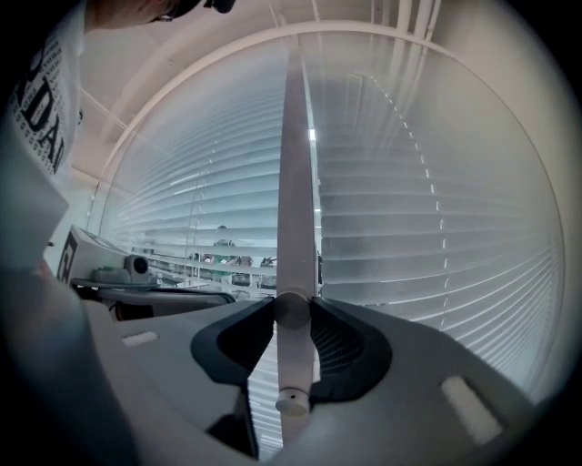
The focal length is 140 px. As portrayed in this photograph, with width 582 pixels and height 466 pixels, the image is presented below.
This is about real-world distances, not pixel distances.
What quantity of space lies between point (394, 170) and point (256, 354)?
0.234m

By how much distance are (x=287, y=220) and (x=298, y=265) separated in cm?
4.0

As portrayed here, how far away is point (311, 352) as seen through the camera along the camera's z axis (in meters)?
0.093

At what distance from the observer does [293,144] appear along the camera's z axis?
13.0 centimetres

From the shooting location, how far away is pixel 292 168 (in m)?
0.126

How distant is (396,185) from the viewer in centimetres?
14.1

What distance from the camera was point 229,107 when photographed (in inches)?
10.31

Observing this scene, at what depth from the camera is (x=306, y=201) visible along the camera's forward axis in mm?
120

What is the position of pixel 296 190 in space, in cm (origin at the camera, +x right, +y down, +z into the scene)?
(0.4, -3.6, 12.3)

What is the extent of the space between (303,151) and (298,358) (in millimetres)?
192

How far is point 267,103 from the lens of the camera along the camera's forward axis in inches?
9.13

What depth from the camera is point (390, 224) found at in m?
0.134

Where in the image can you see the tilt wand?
(292, 364)

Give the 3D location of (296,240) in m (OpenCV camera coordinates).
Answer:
(0.003, 0.009, 0.117)
